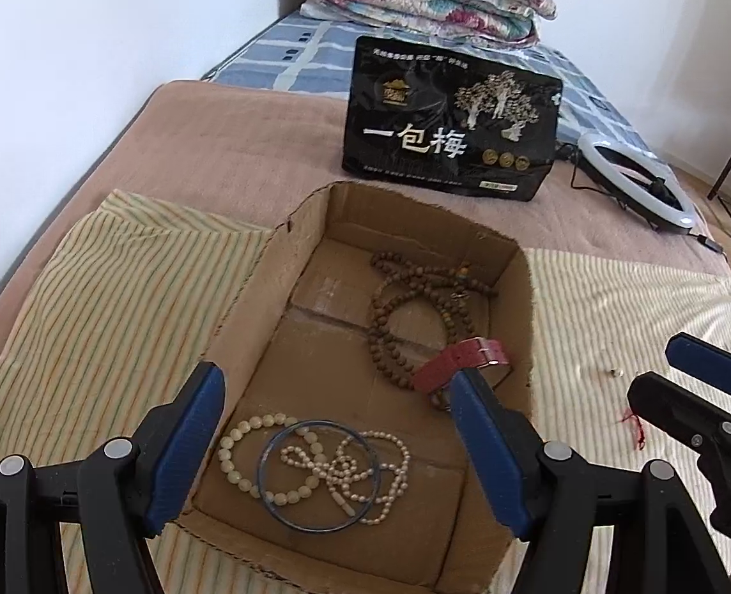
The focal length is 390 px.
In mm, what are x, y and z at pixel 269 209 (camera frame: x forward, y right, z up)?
(358, -89, 82)

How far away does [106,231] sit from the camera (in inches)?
11.92

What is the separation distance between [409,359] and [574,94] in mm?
990

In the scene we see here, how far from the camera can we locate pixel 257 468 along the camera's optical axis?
0.688ft

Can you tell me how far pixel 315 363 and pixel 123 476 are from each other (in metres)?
0.202

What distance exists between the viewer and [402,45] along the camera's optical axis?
1.081 ft

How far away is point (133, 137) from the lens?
0.398m

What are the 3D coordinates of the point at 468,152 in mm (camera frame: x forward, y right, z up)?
(394, 112, 153)

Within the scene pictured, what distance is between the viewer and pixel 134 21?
1.135 ft

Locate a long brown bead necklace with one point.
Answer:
(416,313)

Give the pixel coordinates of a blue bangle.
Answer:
(320,476)

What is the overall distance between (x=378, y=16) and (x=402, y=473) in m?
1.095

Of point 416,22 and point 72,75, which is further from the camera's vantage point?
point 416,22

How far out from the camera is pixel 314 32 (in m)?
0.811

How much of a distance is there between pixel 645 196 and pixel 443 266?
0.378 meters

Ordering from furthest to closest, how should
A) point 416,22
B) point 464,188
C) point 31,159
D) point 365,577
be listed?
point 416,22, point 464,188, point 31,159, point 365,577

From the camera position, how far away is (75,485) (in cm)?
6.0

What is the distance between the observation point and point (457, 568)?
180mm

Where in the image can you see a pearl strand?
[371,470]

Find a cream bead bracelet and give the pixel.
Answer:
[256, 464]

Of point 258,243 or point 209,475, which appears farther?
point 258,243
